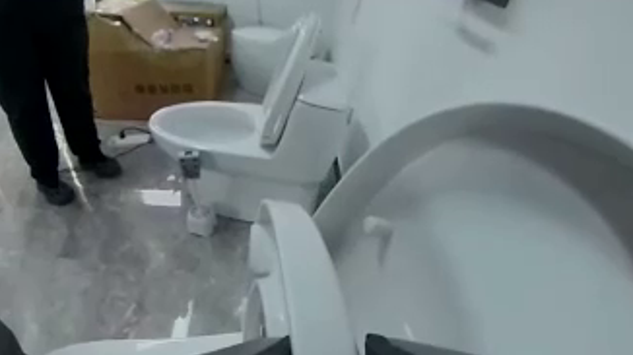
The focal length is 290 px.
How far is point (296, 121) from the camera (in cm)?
88.5
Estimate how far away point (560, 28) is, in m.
0.322
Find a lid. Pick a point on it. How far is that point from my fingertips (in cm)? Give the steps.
Where the fingertips would meet: pixel (317, 327), depth ≈ 10.7 cm
Lid: pixel (284, 90), depth ≈ 83.3 cm
Ahead = object depth − fingertip depth = 83.3 − 10.7 = 72.6 cm
Right of the fingertips ≈ -14.5 cm
Down from the fingertips ≈ -34.6 cm
Total distance = √(ahead² + right² + down²) = √(72.6² + (-14.5)² + (-34.6)²) = 81.7 cm
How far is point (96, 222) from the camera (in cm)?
102.9
